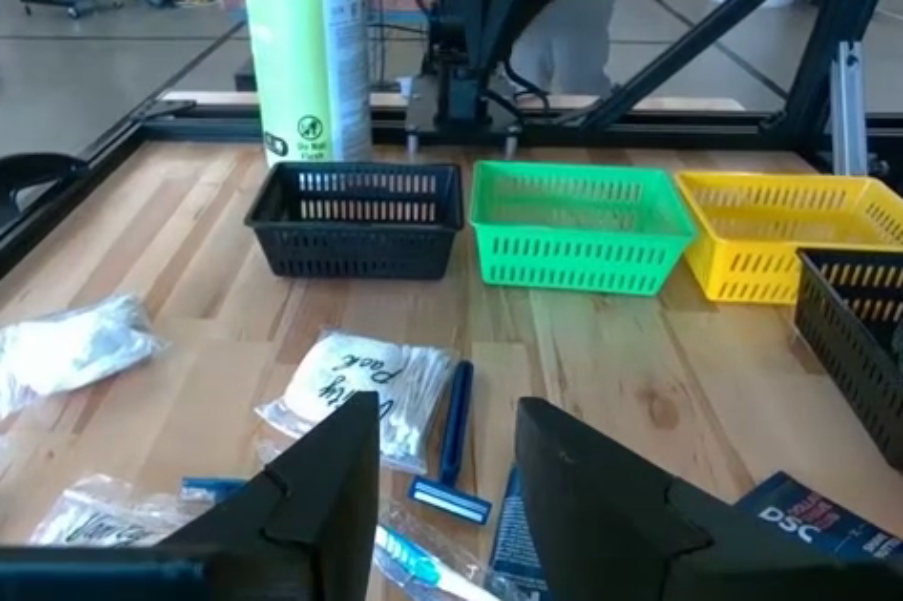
State the gripper-frame displacement from the fingertips to the blue razor @ [451, 445]. Give it in centimetres.
Answer:
The three-part move needed to put the fingertips on the blue razor @ [451, 445] is 2.1 centimeters right, 12.0 centimeters down and 19.6 centimeters forward.
